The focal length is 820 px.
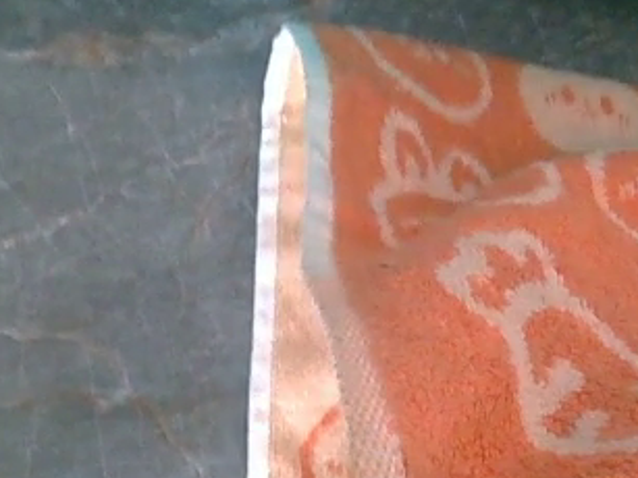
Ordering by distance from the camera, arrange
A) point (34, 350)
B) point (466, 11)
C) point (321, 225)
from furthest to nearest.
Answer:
point (466, 11), point (34, 350), point (321, 225)

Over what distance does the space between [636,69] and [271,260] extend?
0.150 meters

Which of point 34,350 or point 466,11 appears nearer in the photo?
point 34,350

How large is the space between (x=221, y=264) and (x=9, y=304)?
6.0cm

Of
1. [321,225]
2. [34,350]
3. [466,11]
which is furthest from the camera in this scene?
[466,11]

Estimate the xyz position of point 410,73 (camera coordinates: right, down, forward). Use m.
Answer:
(0.027, -0.049, 0.242)

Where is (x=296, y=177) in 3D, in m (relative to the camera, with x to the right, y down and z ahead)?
(-0.006, -0.018, 0.250)

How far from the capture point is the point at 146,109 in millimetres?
252

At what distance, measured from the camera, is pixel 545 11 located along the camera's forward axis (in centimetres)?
28.1

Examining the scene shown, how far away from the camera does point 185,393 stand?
0.248 m

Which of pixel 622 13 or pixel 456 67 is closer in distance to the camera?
pixel 456 67

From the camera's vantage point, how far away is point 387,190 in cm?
21.1

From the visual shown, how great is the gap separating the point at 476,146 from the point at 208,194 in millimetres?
82

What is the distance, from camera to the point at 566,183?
21.2cm

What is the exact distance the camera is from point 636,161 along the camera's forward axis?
0.226 metres

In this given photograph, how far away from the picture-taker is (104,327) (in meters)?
0.245

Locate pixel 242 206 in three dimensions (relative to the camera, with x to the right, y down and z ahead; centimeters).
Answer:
(-2.3, -1.0, 25.6)

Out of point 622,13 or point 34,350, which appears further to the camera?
point 622,13

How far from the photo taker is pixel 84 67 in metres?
0.249

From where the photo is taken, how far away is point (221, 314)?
25.2 cm

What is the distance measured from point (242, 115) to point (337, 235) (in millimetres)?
78

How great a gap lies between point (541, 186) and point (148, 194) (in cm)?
11.5

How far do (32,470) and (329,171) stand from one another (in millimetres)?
122
